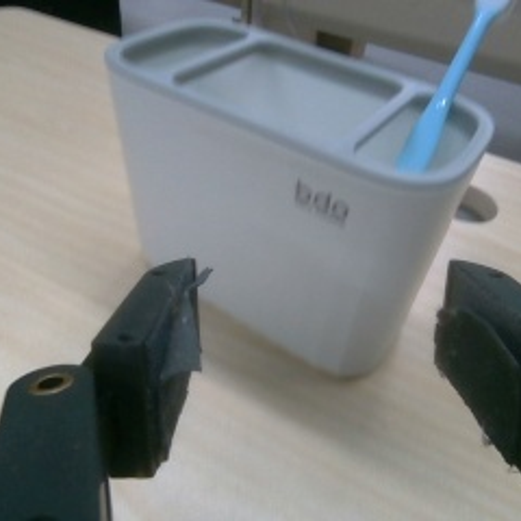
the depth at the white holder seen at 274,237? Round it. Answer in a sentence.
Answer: In camera coordinates, the white holder seen at 274,237 has a depth of 19 centimeters.
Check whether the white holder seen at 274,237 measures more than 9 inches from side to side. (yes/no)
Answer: No.
